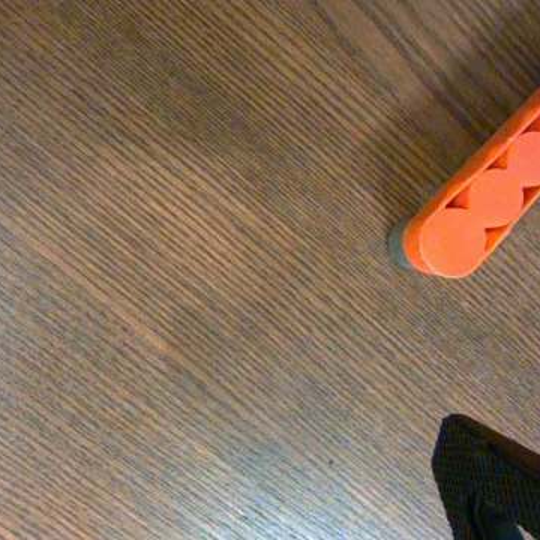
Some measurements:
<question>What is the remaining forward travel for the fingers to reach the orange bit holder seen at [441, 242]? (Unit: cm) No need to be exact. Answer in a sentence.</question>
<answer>Projected onto the approach axis, the distance from the fingertips to the orange bit holder seen at [441, 242] comes to 5 centimeters.</answer>
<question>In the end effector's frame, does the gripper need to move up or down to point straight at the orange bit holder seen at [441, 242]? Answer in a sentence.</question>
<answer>In the tool frame, pointing straight at the orange bit holder seen at [441, 242] requires the gripper to move up.</answer>
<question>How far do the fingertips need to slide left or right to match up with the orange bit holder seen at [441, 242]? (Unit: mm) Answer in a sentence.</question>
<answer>Measured left/right from the fingertips, the orange bit holder seen at [441, 242] sits 61 millimeters right.</answer>
